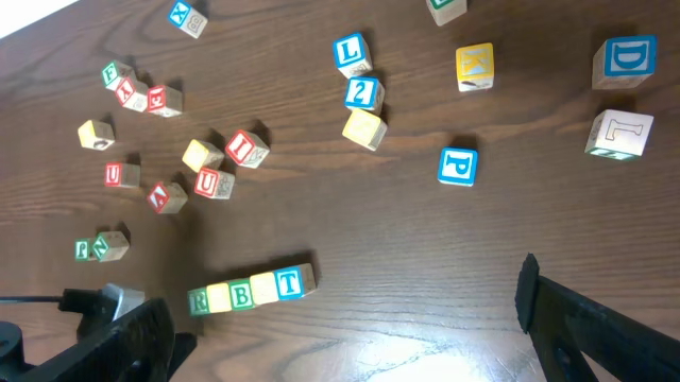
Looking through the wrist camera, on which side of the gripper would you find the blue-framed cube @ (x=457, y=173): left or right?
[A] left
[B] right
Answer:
B
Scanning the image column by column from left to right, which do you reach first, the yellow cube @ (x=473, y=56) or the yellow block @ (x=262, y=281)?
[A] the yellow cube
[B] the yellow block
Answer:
B
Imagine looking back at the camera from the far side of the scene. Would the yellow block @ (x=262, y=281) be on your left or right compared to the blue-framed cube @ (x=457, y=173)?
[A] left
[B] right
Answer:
B
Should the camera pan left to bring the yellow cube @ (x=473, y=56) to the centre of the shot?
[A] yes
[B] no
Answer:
B
